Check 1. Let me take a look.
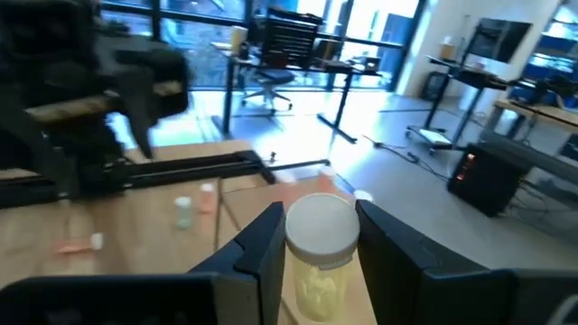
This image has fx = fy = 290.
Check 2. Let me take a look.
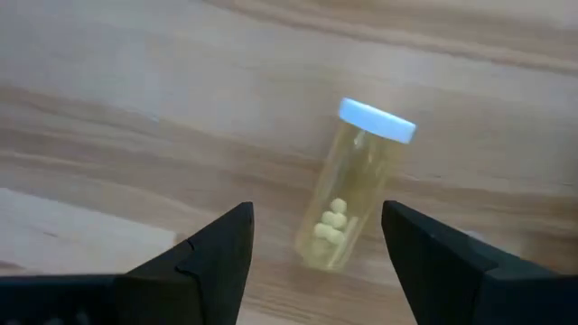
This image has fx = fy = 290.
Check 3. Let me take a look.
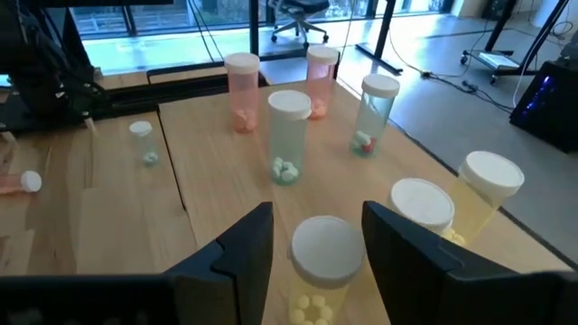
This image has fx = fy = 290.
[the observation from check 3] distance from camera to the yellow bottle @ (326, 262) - 97 mm
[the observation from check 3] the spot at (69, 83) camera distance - 476 mm
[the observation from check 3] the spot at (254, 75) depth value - 225 mm
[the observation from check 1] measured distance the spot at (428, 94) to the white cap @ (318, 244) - 5803 mm
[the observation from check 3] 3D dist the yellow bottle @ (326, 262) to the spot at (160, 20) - 3956 mm
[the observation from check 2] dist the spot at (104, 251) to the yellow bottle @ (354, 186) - 132 mm
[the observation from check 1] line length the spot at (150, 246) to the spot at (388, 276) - 530 mm
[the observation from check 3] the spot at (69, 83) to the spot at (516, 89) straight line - 3397 mm
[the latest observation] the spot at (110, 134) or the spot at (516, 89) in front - The spot at (110, 134)
